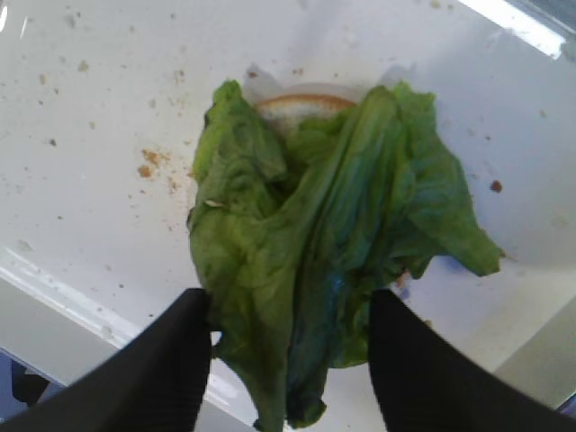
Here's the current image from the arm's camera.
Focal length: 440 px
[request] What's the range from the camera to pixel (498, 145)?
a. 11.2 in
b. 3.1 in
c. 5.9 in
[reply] c. 5.9 in
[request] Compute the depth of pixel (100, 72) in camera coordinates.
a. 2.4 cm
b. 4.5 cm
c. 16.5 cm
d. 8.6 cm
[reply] c. 16.5 cm
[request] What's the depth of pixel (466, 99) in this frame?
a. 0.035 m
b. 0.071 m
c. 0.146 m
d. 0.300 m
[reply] c. 0.146 m
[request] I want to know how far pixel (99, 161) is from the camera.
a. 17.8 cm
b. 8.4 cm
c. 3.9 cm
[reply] a. 17.8 cm
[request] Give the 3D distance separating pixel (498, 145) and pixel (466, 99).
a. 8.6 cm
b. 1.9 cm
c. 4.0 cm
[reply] b. 1.9 cm
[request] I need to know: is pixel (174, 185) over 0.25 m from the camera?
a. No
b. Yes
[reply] a. No
